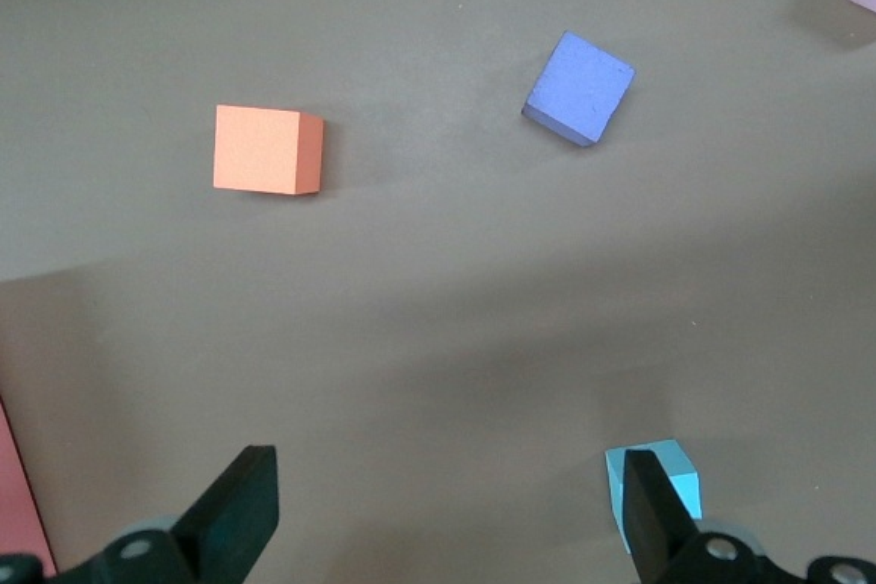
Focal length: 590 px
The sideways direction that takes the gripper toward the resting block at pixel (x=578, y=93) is right.
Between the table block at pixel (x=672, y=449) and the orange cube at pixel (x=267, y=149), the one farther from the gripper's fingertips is the table block.
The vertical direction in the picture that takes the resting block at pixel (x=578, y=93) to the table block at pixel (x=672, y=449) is down.
